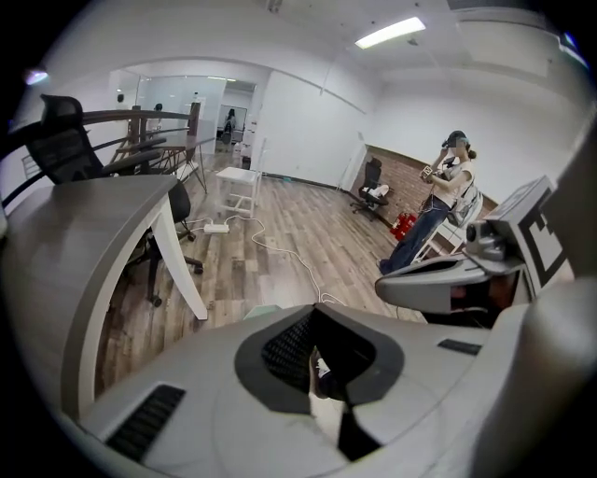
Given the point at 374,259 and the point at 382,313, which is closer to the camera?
the point at 382,313

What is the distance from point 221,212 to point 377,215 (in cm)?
290.8

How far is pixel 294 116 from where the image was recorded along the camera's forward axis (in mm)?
2260

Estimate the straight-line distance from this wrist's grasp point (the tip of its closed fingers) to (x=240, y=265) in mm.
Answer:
1020

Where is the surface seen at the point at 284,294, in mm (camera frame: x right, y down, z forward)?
(-178, 398, 903)

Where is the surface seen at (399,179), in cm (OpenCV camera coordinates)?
(177.2, -111.7, 243.7)

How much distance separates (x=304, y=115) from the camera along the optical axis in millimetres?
2300

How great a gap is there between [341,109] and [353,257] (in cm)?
310.5

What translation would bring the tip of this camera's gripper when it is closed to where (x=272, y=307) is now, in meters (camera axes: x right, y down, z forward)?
(-0.171, 0.258, 0.451)

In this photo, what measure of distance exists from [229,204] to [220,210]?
7.92 inches

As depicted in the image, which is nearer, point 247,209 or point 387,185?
point 247,209

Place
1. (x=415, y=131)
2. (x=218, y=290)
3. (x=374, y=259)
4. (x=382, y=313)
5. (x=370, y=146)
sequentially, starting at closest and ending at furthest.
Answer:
(x=218, y=290) < (x=382, y=313) < (x=374, y=259) < (x=415, y=131) < (x=370, y=146)

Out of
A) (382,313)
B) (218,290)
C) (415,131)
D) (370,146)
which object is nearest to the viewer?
(218,290)

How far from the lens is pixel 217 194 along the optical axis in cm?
126.0

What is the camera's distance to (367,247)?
1.755m

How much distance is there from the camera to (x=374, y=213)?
9.573 feet

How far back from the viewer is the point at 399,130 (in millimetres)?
2191

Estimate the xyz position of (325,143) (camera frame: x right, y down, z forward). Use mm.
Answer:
(322, -2058, 2806)

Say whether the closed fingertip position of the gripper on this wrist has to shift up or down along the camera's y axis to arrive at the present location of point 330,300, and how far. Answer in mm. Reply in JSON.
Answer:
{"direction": "down", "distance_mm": 419}

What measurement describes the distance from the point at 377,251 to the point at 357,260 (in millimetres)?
469

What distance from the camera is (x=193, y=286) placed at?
0.479 meters

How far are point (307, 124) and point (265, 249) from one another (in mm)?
2719

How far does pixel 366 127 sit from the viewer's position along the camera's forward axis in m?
2.822

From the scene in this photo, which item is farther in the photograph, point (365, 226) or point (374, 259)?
point (365, 226)

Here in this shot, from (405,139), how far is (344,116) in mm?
1392

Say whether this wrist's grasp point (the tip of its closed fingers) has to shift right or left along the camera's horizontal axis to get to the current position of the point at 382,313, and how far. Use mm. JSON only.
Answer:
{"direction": "right", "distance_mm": 581}

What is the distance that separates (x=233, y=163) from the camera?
3.045 m
